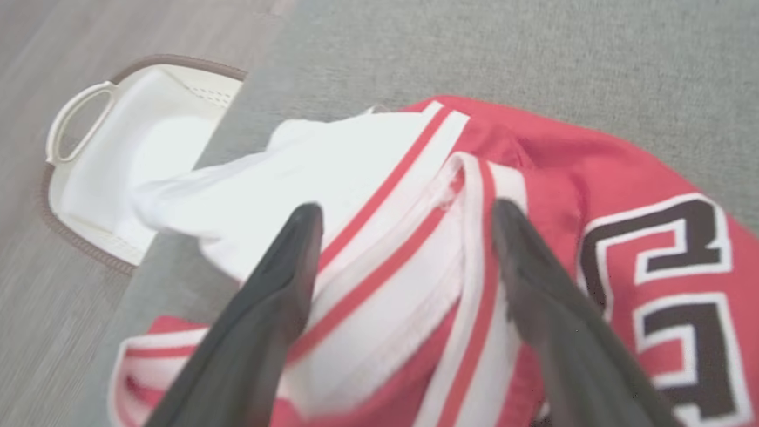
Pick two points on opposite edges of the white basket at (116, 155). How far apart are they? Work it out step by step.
Actual size: about 22.2 cm
Edges: (73, 232), (169, 64)
Size in pixels = sqrt((169 - 73)^2 + (232 - 64)^2) = 193 px
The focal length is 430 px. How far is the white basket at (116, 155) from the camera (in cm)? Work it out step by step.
Depth = focal length * actual size / size in pixels = 430 * 22.2 / 193 = 49.5 cm
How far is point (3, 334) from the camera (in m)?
0.579
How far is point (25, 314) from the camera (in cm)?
58.6
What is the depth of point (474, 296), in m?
0.096
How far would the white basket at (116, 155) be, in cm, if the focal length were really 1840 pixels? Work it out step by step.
Depth = focal length * actual size / size in pixels = 1840 * 22.2 / 193 = 211.6 cm
